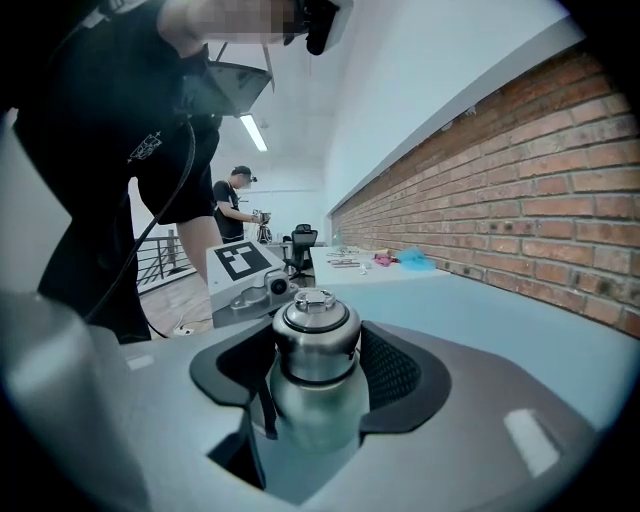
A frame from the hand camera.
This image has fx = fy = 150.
- point column 404, row 320 distance from viewpoint: 20.0 inches
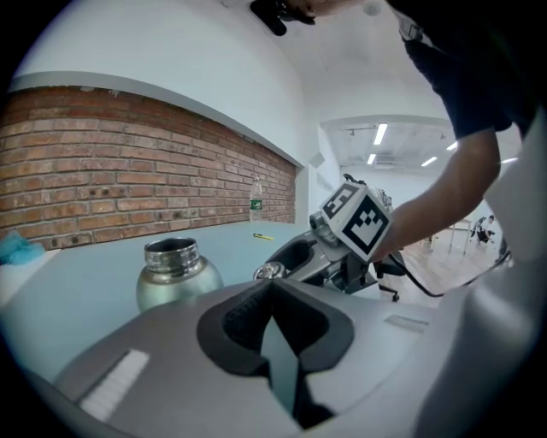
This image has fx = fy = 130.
- point column 258, row 176 distance from viewpoint: 41.6 inches
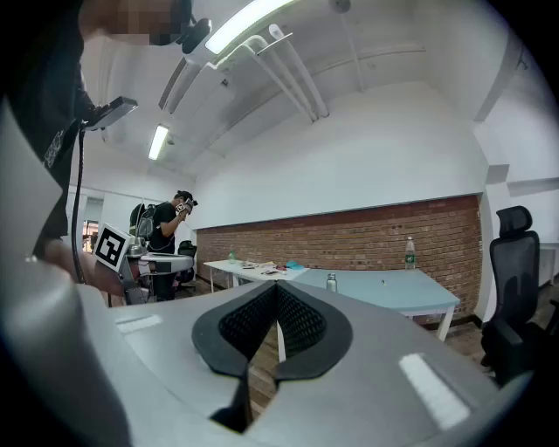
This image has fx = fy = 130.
- point column 376, row 154 distance from viewpoint: 42.3 inches
